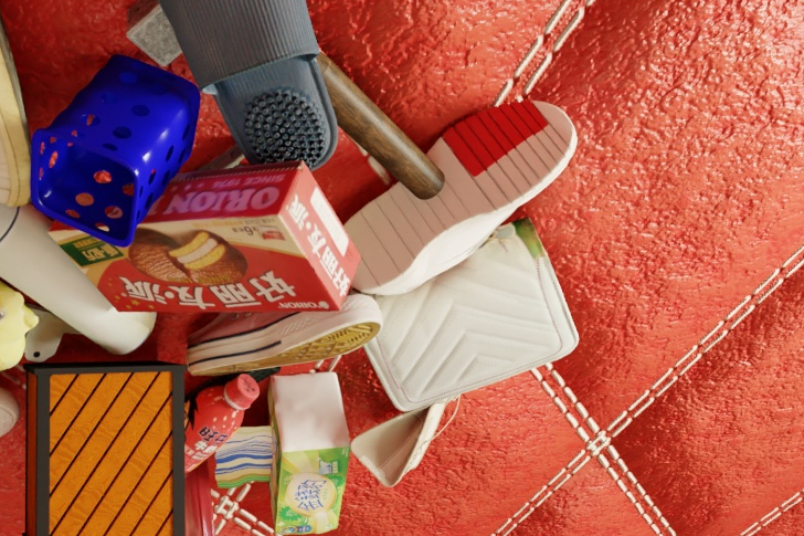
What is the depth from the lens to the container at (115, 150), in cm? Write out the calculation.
Opposite edges: (164, 70), (61, 223)
Physical size across the view ≈ 13.8 cm
Size in pixels = √((164 - 61)² + (223 - 70)²) = 184 px
Focal length ≈ 1010 px
Depth = focal length · physical size / size in pixels = 1010 · 13.8 / 184 = 75.8 cm
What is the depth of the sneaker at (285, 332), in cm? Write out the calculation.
Opposite edges: (187, 349), (383, 320)
Physical size across the view ≈ 19.0 cm
Size in pixels = √((383 - 187)² + (349 - 320)²) = 198 px
Depth = focal length · physical size / size in pixels = 1010 · 19.0 / 198 = 96.9 cm
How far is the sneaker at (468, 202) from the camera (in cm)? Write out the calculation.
Opposite edges: (353, 287), (556, 106)
Physical size across the view ≈ 24.5 cm
Size in pixels = √((556 - 353)² + (287 - 106)²) = 272 px
Depth = focal length · physical size / size in pixels = 1010 · 24.5 / 272 = 91.0 cm
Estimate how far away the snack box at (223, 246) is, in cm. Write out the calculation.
Opposite edges: (68, 254), (346, 231)
Physical size across the view ≈ 22.7 cm
Size in pixels = √((346 - 68)² + (254 - 231)²) = 279 px
Depth = focal length · physical size / size in pixels = 1010 · 22.7 / 279 = 82.2 cm
